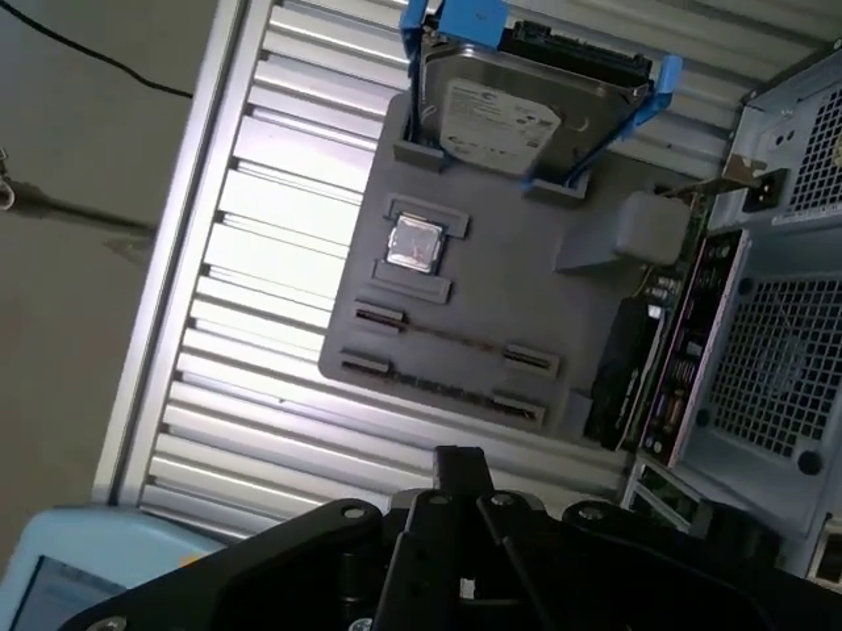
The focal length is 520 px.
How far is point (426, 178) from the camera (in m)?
0.362
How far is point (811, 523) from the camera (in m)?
0.217
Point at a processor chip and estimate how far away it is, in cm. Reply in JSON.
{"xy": [416, 237], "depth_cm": 35.3}
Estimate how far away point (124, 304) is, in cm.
116.4
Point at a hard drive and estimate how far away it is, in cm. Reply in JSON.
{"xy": [524, 108], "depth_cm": 25.4}
